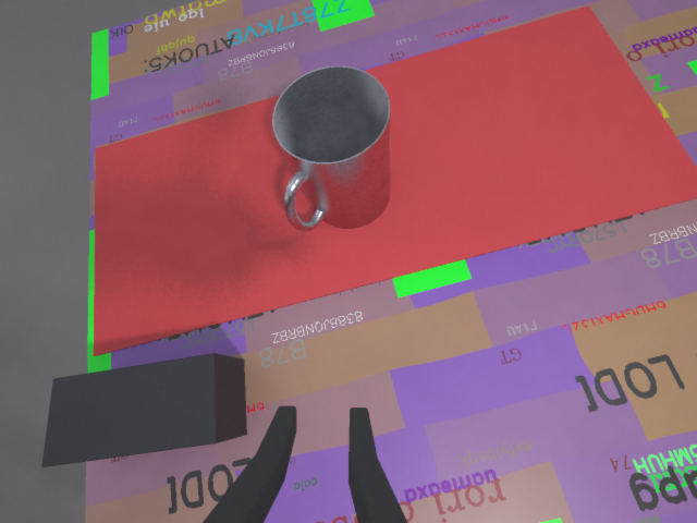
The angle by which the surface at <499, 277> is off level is 0°.
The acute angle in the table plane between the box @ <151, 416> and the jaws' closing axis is 9°.
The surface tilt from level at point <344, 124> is 89°.
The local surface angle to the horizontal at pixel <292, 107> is 89°.
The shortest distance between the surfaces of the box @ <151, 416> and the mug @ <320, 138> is 13.3 centimetres.
